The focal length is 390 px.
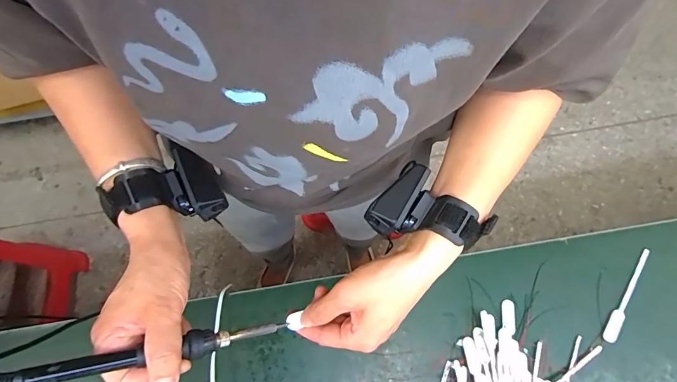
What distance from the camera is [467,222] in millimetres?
315

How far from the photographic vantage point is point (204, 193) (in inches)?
13.91

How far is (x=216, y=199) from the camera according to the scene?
14.05 inches

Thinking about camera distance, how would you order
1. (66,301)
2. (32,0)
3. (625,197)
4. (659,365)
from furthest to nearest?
(625,197) > (66,301) > (659,365) > (32,0)

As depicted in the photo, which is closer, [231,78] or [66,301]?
[231,78]

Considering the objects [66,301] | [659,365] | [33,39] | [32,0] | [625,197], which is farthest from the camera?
[625,197]

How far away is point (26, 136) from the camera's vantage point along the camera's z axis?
4.776 ft

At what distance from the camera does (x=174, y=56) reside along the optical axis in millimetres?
233

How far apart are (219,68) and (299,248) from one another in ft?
3.419

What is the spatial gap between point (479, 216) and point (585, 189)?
3.899ft

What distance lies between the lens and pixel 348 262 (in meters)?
1.243

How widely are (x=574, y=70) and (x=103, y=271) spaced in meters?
1.392

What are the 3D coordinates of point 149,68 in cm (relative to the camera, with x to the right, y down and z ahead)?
(-11.3, -7.2, 24.0)

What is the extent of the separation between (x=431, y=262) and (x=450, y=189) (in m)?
0.067

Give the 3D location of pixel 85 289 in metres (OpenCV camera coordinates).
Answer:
(-0.790, 0.309, 1.220)

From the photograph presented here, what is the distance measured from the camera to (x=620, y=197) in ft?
4.240

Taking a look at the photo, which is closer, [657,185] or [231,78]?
[231,78]

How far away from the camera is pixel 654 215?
1271 millimetres

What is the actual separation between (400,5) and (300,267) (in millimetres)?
1098

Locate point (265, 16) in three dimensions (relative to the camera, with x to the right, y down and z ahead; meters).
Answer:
(-0.039, -0.093, 0.215)

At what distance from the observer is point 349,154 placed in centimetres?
31.0

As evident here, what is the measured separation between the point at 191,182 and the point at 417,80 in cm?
21.5

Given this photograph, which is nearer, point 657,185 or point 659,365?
point 659,365
